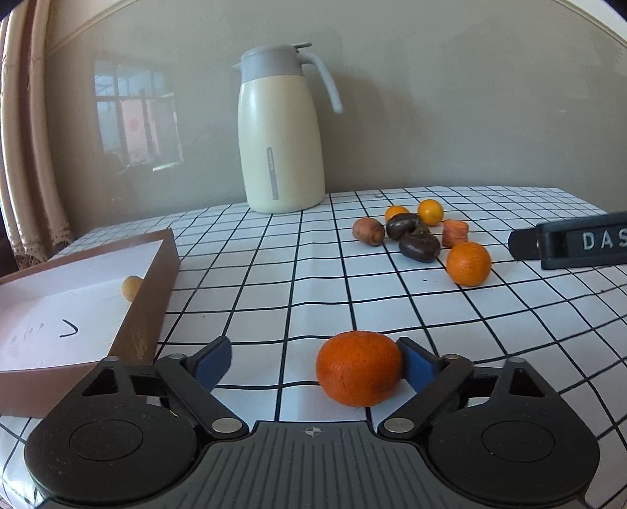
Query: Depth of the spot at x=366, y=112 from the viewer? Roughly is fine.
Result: about 49 centimetres
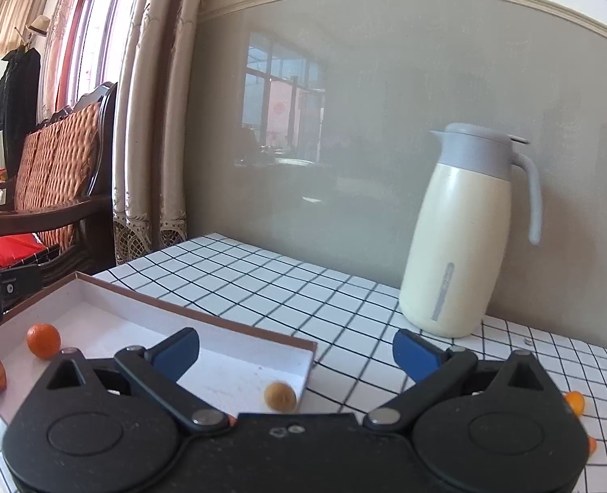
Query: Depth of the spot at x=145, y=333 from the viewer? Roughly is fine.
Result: about 30 centimetres
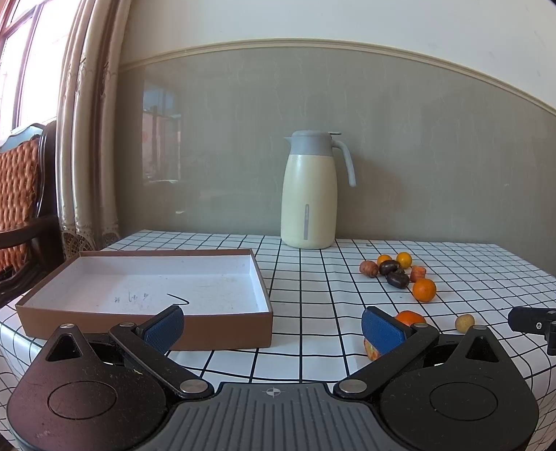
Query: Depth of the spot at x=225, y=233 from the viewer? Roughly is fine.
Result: about 77 centimetres
